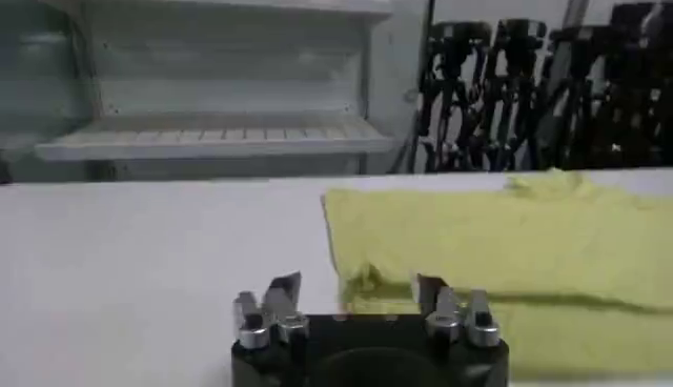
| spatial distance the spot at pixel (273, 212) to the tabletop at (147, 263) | 14.3 centimetres |
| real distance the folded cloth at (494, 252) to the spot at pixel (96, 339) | 33.7 centimetres |
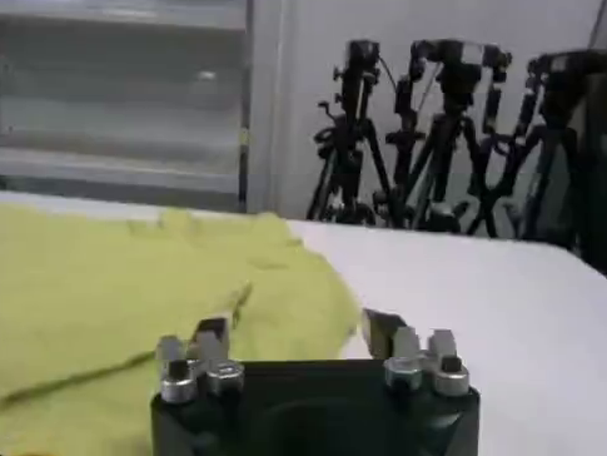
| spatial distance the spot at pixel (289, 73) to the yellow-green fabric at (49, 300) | 125.1 centimetres |
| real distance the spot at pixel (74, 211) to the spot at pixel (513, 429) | 48.5 centimetres |
